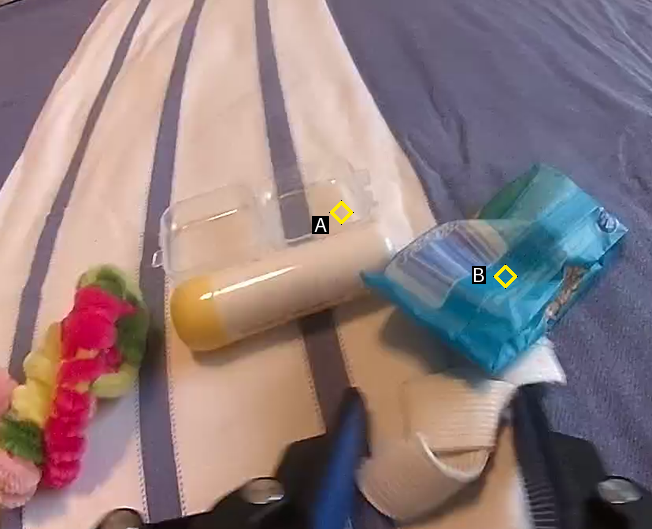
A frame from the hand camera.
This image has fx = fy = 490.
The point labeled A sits 17.1 cm from the camera.
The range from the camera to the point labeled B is 12.6 cm.
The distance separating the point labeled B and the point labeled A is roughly 6.6 cm.
